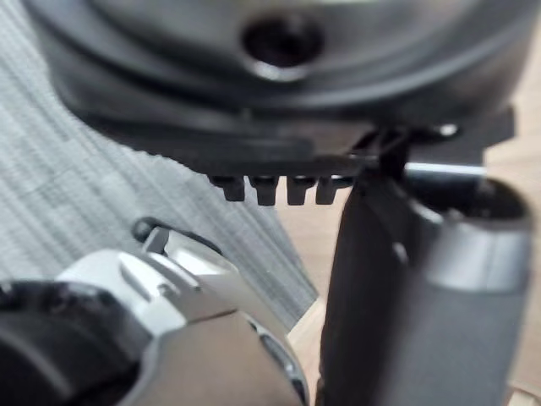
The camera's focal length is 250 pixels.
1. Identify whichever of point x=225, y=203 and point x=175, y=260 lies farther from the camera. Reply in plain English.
Point x=225, y=203 is the more distant one.
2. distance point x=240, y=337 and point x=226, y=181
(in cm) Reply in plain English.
Estimated: 6.5 centimetres.
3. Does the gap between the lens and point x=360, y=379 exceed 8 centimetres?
No
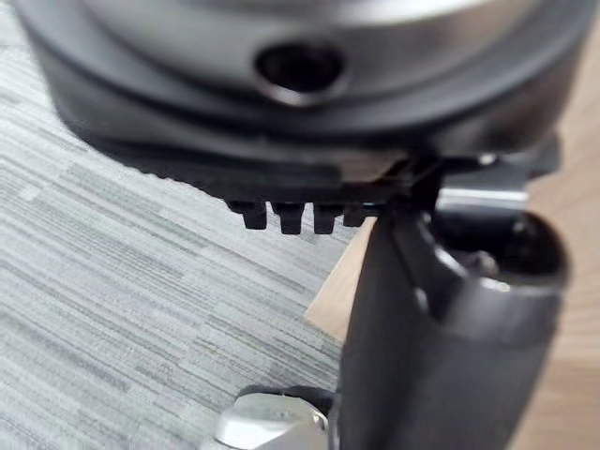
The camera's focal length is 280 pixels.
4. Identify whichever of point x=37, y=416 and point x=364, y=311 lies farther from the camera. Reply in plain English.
Point x=37, y=416 is the more distant one.
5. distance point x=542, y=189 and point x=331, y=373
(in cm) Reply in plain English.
Estimated: 53.4 centimetres.
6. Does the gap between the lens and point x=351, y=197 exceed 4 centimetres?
Yes
